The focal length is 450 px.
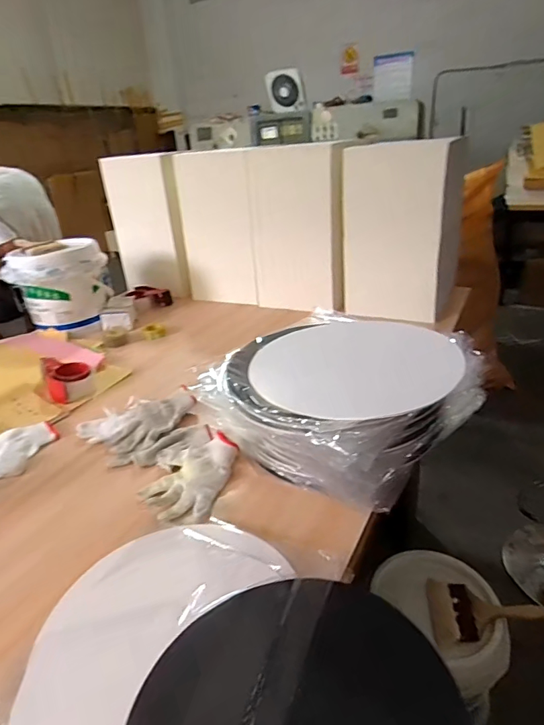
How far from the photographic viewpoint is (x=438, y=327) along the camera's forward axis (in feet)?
3.954

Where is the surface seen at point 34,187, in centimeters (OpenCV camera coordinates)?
(-109.3, -80.6, 209.4)

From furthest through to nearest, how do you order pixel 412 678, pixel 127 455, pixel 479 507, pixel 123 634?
pixel 479 507 → pixel 127 455 → pixel 123 634 → pixel 412 678

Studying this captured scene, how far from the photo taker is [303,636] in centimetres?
50.5

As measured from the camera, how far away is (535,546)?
1.421m

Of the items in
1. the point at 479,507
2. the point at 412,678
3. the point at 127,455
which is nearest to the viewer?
the point at 412,678

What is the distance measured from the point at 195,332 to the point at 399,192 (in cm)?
65.7

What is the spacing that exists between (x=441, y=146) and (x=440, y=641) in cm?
105.9

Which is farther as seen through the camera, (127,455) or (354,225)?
(354,225)

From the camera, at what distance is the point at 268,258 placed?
1.400m

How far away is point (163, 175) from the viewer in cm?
145.4

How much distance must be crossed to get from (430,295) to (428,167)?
1.038 ft

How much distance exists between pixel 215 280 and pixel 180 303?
146mm

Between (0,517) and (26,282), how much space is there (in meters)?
0.736

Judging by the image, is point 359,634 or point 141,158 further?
point 141,158

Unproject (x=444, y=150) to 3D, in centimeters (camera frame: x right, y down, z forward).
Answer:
(41.2, -50.6, 108.6)

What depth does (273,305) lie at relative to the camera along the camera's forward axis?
4.755 feet

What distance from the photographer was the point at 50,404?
38.19 inches

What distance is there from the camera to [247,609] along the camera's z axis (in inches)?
20.29

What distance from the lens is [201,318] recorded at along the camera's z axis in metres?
1.399

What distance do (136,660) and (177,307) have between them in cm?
118.9

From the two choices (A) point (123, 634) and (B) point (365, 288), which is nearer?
(A) point (123, 634)

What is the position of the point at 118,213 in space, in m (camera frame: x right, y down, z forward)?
(-0.526, -0.510, 1.559)
